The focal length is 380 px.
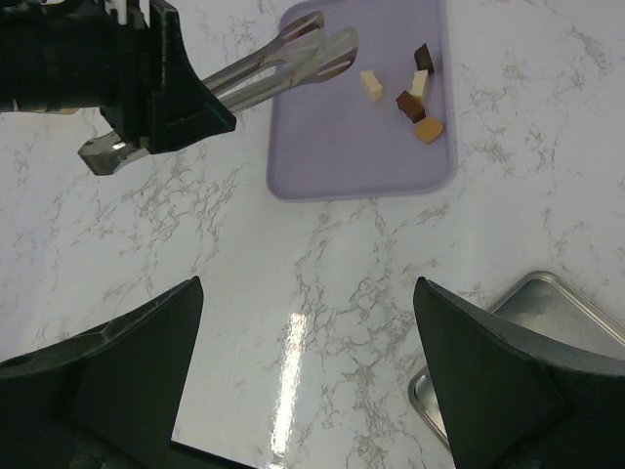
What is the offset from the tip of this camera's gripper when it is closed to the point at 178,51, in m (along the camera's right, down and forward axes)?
(-0.084, -0.141, 0.097)

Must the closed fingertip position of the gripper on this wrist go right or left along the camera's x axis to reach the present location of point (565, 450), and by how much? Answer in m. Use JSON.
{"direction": "right", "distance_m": 0.045}

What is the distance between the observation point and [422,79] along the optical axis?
0.442 m

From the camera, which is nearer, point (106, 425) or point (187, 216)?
point (106, 425)

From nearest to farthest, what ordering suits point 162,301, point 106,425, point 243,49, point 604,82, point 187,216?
point 106,425, point 162,301, point 604,82, point 187,216, point 243,49

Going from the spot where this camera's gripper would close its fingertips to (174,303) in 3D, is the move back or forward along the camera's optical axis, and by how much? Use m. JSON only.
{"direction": "back", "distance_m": 0.029}

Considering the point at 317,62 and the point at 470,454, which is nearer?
the point at 470,454

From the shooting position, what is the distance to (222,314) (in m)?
0.462

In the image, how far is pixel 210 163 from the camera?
529 mm

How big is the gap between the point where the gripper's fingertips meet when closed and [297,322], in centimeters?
29.3

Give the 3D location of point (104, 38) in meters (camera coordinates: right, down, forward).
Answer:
(-0.129, -0.123, 0.235)

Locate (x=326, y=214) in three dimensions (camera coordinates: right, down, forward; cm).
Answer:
(1.9, -2.5, 45.7)

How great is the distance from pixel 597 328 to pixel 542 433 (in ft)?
1.165

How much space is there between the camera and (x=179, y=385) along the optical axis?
12.4 centimetres

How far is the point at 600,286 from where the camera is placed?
35.4 cm

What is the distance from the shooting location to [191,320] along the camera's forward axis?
136mm

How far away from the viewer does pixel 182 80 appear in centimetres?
26.7

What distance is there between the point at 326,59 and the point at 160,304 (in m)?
0.320

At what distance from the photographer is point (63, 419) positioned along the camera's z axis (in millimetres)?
67

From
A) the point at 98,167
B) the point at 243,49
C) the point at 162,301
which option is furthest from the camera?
the point at 243,49

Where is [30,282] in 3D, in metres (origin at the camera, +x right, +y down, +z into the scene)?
(-0.424, 0.072, 0.571)

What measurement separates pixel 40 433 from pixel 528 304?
39.6cm

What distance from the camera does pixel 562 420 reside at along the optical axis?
61 millimetres

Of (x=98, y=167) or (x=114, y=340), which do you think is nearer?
(x=114, y=340)

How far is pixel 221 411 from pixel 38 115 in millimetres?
616

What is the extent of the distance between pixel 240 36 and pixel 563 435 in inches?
25.01

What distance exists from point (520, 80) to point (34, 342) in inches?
28.42
